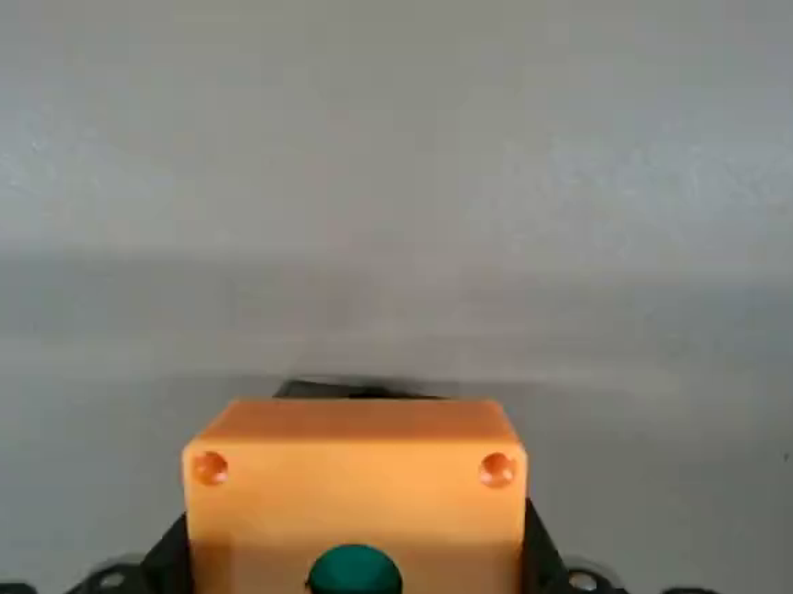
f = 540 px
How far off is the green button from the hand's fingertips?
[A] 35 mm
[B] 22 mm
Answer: A
